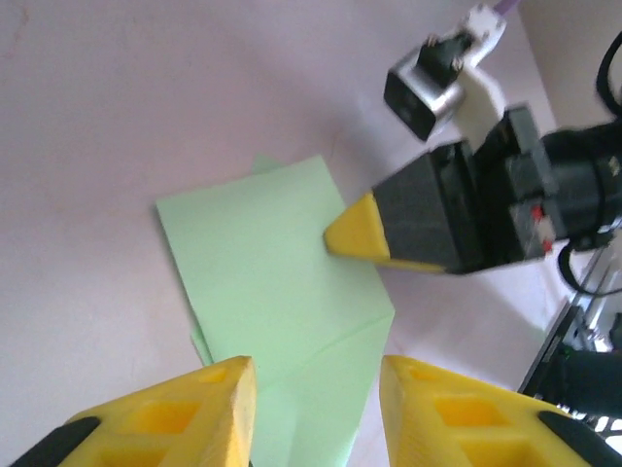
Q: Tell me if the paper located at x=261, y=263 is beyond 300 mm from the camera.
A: no
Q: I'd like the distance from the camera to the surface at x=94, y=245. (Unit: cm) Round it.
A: About 15 cm from the camera.
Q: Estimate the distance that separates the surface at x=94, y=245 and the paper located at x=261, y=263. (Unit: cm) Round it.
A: Straight line: 8 cm.
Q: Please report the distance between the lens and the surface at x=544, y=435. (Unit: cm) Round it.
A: Roughly 6 cm.
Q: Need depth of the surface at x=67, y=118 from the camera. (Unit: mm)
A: Maybe 155 mm.
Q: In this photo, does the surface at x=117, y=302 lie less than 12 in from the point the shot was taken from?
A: yes
